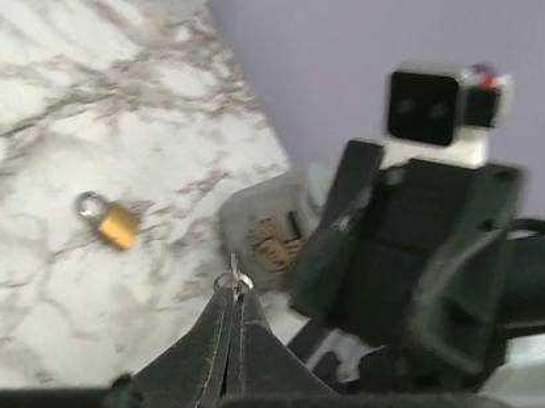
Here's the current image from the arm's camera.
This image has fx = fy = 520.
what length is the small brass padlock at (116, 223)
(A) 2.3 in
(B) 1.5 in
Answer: A
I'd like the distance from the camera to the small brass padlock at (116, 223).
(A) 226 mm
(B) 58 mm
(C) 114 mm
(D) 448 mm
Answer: D
